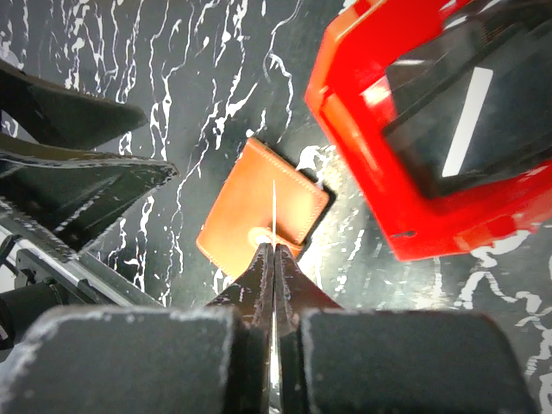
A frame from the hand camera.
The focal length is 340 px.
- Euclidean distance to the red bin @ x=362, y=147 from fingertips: 8.4 cm
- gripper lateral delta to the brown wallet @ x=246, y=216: 2.4 cm to the left
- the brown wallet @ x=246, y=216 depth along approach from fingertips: 9.0 cm
